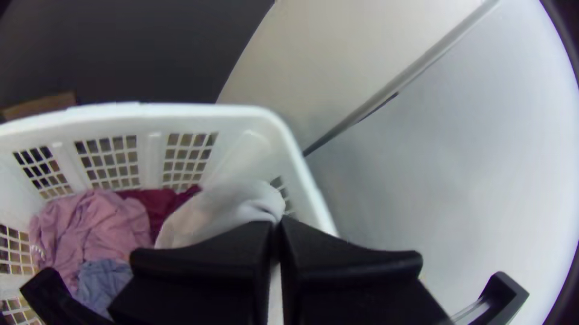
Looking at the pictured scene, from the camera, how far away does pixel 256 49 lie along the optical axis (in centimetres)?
72.1

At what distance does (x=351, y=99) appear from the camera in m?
0.469

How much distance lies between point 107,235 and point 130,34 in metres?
0.625

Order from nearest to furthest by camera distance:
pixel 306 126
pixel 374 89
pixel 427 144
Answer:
pixel 427 144, pixel 374 89, pixel 306 126

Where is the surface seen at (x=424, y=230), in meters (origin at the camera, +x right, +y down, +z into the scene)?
(0.328, 0.141, 0.355)

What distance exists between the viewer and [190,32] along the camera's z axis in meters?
0.588

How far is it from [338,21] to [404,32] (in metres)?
0.196

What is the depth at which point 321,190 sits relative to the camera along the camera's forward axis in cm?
56.8

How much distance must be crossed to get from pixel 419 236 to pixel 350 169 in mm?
241

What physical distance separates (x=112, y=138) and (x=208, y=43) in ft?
2.093

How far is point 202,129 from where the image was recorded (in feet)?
0.924

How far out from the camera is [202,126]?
10.91 inches

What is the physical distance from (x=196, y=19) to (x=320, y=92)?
0.502 m

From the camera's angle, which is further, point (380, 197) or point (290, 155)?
point (380, 197)

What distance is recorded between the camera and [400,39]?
12.94 inches

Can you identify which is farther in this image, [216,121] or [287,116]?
[287,116]

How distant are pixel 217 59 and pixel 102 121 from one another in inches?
28.05

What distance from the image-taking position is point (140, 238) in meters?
0.289

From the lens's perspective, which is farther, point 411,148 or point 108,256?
point 411,148

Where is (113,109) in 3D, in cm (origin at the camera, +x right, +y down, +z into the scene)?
(-19.3, -6.9, 18.7)

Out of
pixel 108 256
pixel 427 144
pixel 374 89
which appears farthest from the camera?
pixel 374 89

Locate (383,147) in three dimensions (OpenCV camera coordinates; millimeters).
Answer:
(244, -44, 420)

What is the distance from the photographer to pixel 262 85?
719mm
